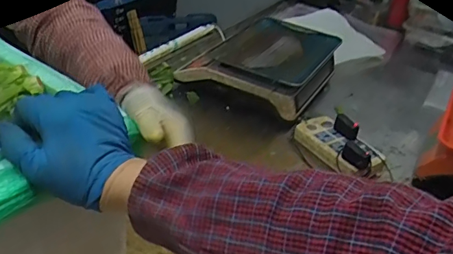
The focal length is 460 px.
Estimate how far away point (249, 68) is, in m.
1.070
